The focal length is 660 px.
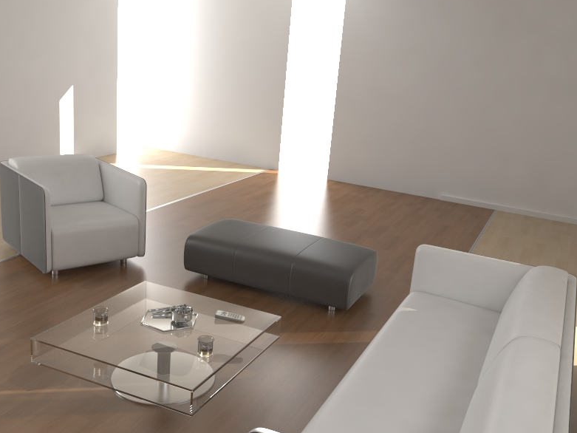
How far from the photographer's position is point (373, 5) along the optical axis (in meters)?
7.81

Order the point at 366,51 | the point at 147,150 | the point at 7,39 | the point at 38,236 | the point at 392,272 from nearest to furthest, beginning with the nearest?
the point at 38,236 < the point at 392,272 < the point at 7,39 < the point at 366,51 < the point at 147,150

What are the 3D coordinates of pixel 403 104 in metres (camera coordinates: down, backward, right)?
(-1.35, -7.91, 1.39)

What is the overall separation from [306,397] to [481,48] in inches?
211

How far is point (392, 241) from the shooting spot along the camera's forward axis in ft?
20.1

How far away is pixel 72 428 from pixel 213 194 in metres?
4.45

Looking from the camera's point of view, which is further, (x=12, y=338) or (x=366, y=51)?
(x=366, y=51)

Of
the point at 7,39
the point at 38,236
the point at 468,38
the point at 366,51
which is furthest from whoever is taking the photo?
the point at 366,51

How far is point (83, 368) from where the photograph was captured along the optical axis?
10.3 feet

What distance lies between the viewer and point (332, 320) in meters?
4.32

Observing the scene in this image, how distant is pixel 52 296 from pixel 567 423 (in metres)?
3.31

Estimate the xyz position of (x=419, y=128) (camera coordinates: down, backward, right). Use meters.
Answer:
(-1.06, -7.90, 1.58)

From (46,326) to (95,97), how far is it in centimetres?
506

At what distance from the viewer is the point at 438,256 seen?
384 centimetres

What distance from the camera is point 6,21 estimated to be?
6930mm

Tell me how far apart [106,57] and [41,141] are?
1.47 metres

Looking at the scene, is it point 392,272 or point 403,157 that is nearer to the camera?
point 392,272

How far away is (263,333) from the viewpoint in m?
3.41

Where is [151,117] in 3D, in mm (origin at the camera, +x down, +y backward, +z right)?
(-1419, -9447, -1950)

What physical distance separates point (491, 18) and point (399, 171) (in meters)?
2.06

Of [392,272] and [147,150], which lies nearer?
[392,272]

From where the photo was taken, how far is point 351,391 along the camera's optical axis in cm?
273

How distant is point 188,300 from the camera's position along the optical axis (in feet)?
12.2
